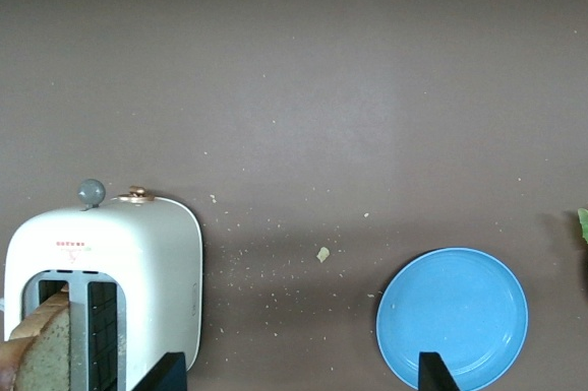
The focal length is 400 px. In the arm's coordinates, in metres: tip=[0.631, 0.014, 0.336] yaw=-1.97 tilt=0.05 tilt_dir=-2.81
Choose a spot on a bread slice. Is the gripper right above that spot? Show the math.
Bread slice: pixel (35, 356)
Where the gripper would land: (312, 227)
Gap right in the image ≈ -0.212 m
Gap up in the image ≈ -0.062 m
Image right, in the arm's axes = (cos(yaw), sin(yaw)) = (cos(-1.97), sin(-1.97)) = (-0.389, -0.921)
Image up, in the arm's axes = (-sin(yaw), cos(yaw)) = (0.921, -0.389)
Move = gap right × image right + gap up × image up = -0.212 × (-0.389, -0.921) + (-0.062) × (0.921, -0.389) = (0.025, 0.219) m
Goal = tip + move = (0.631, 0.014) + (0.025, 0.219) = (0.656, 0.233) m
Length of the move = √(0.025² + 0.219²) = 0.220 m
Lined up (within 0.02 m)? 0.220 ≥ 0.02, so no
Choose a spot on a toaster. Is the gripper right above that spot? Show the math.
Toaster: pixel (125, 255)
Where the gripper would land: (312, 227)
Gap right in the image ≈ -0.160 m
Gap up in the image ≈ 0.005 m (measured in the arm's xy plane; from this camera angle, the point appears below the landing spot)
Image right, in the arm's axes = (cos(yaw), sin(yaw)) = (cos(-1.97), sin(-1.97)) = (-0.389, -0.921)
Image up, in the arm's axes = (-sin(yaw), cos(yaw)) = (0.921, -0.389)
Move = gap right × image right + gap up × image up = -0.160 × (-0.389, -0.921) + 0.005 × (0.921, -0.389) = (0.067, 0.145) m
Goal = tip + move = (0.631, 0.014) + (0.067, 0.145) = (0.698, 0.159) m
Length of the move = √(0.067² + 0.145²) = 0.160 m
Lined up (within 0.02 m)? 0.160 ≥ 0.02, so no
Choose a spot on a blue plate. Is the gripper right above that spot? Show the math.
Blue plate: pixel (455, 304)
Where the gripper would land: (312, 227)
Gap right in the image ≈ 0.186 m
Gap up in the image ≈ -0.106 m
Image right, in the arm's axes = (cos(yaw), sin(yaw)) = (cos(-1.97), sin(-1.97)) = (-0.389, -0.921)
Image up, in the arm's axes = (-sin(yaw), cos(yaw)) = (0.921, -0.389)
Move = gap right × image right + gap up × image up = 0.186 × (-0.389, -0.921) + (-0.106) × (0.921, -0.389) = (-0.170, -0.130) m
Goal = tip + move = (0.631, 0.014) + (-0.170, -0.130) = (0.461, -0.116) m
Length of the move = √((-0.170)² + (-0.130)²) = 0.214 m
Lined up (within 0.02 m)? 0.214 ≥ 0.02, so no
